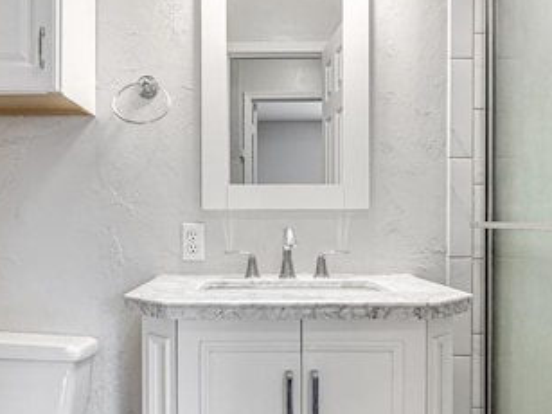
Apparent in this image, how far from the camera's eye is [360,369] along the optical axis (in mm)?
1262

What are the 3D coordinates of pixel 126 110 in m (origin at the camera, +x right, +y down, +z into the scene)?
(-0.45, -0.28, 1.86)

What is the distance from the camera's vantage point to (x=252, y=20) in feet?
6.20

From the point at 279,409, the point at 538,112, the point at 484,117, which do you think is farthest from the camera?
the point at 484,117

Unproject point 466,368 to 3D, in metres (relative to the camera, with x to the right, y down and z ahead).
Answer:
(0.57, 0.49, 1.84)

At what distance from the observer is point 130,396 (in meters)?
1.79

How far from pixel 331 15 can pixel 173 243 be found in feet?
2.70

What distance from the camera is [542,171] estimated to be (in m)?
1.59

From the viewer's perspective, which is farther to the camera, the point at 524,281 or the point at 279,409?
the point at 524,281

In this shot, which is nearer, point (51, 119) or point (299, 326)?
point (299, 326)

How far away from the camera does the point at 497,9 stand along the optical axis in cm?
190

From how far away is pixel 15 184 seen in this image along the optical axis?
1.81m

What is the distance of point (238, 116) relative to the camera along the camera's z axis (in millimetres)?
1864

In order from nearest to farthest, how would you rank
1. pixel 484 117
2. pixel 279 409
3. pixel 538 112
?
pixel 279 409
pixel 538 112
pixel 484 117

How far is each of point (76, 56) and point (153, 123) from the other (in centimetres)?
30

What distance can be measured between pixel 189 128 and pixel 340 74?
0.47 m

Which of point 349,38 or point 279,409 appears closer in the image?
point 279,409

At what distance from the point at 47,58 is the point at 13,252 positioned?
0.63 metres

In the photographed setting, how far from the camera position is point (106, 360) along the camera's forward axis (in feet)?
5.88

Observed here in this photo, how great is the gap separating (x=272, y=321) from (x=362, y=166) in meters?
0.75

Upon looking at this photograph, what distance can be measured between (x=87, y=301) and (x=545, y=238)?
4.17ft

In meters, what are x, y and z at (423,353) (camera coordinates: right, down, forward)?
(0.30, 0.31, 1.27)

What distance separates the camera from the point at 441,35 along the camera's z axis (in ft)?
6.38
